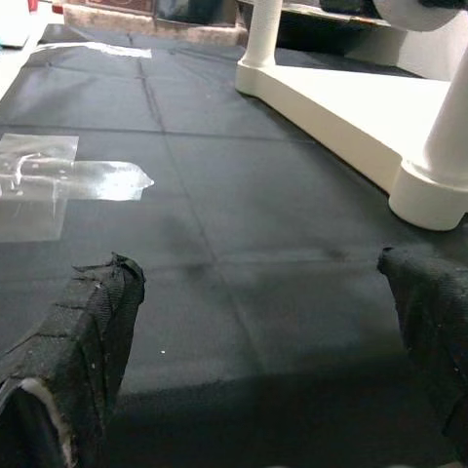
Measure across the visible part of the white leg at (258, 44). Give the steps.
Actual size ≈ 3.7 cm
Endpoints: (248, 42), (274, 49)
Apparent size = √((274 − 248)² + (49 − 42)²) = 27 px
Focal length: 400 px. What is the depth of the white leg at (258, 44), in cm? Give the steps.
Distance = focal length × actual size / apparent size = 400 × 3.7 / 27 = 54.8 cm
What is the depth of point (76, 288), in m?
0.08
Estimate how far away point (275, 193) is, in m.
0.31
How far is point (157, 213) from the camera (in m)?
0.26
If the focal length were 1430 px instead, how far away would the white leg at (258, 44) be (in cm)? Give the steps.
Distance = focal length × actual size / apparent size = 1430 × 3.7 / 27 = 196.0 cm
